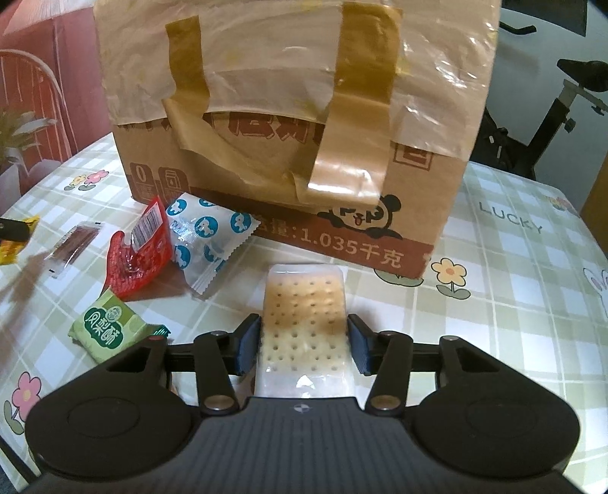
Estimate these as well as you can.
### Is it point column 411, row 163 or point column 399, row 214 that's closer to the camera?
point column 411, row 163

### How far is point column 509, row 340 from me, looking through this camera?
about 0.149 m

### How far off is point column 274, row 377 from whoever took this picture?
about 0.113 m

